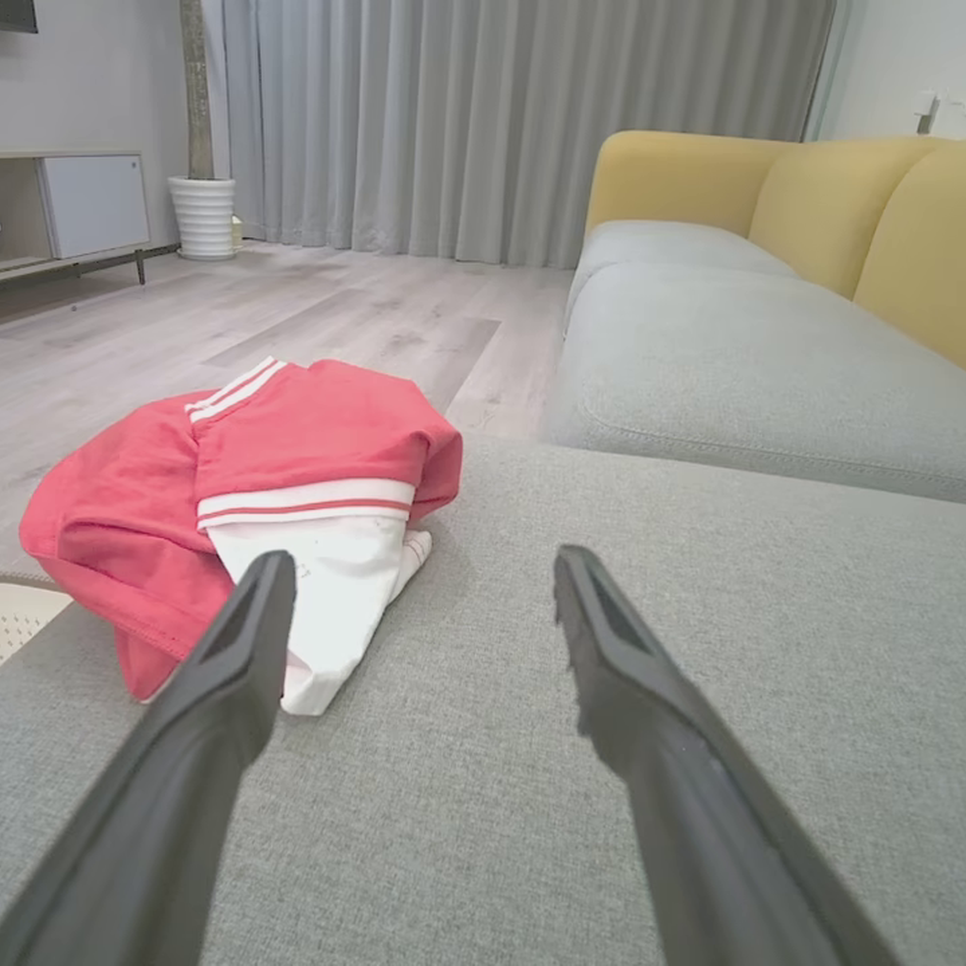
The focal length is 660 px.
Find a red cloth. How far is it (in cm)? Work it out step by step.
Position in the image: (328, 424)
Edge pixels: (74, 598), (406, 381)
Size in pixels = sqrt((406 - 74)^2 + (598 - 381)^2) = 397 px
Physical size ≈ 20.4 cm
Depth = focal length * physical size / size in pixels = 660 * 20.4 / 397 = 33.9 cm
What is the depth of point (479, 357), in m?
2.038
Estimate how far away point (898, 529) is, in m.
0.407
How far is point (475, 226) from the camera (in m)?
3.668
